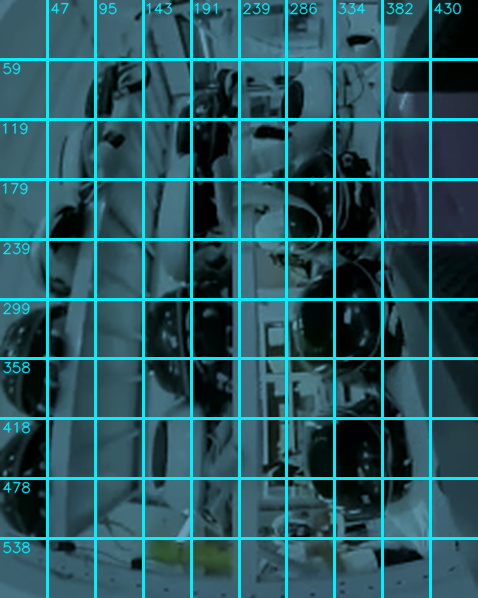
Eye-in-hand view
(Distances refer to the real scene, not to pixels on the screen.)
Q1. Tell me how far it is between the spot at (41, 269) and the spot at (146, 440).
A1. 0.770 m.

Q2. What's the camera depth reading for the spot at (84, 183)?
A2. 0.952 m.

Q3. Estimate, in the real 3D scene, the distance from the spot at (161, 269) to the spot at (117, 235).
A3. 0.397 m.

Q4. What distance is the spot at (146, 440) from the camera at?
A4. 1.323 m.

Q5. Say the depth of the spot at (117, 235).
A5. 1.083 m.

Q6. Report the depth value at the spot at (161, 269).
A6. 1.466 m.

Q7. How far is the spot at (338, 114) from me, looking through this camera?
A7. 0.995 m.

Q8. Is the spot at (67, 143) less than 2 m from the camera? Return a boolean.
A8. True

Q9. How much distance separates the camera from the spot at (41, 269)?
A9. 0.910 m.

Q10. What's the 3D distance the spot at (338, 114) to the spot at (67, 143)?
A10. 0.926 m.

